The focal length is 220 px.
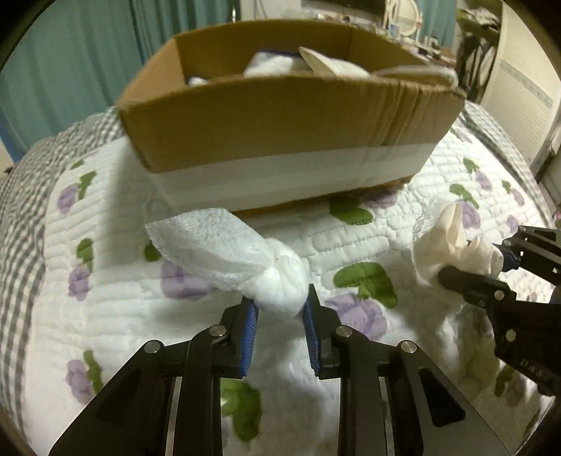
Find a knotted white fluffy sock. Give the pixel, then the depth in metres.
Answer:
(245, 260), 0.088 metres

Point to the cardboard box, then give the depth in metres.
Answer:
(281, 119), 0.085 metres

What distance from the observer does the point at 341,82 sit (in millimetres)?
72

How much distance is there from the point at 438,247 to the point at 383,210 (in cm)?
6.9

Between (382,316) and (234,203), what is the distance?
124 millimetres

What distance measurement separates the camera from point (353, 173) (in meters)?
0.134

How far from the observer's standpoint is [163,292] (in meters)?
0.138

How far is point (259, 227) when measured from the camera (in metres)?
0.164

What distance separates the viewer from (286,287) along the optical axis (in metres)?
0.099

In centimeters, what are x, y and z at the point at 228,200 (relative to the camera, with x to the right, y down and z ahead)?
(-3.1, -2.2, 12.9)

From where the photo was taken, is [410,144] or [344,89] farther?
[410,144]

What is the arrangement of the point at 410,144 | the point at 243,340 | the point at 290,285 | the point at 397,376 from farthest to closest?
the point at 410,144 → the point at 290,285 → the point at 243,340 → the point at 397,376

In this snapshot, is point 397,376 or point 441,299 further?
point 441,299

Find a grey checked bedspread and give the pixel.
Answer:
(21,196)

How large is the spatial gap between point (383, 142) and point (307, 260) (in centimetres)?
9.5

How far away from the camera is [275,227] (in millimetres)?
164

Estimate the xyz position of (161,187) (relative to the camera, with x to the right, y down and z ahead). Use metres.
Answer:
(-0.065, -0.027, 0.106)

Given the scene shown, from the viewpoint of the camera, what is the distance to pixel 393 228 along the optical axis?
16.1cm

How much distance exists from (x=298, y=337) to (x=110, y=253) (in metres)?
0.167

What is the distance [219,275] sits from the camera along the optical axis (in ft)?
0.280
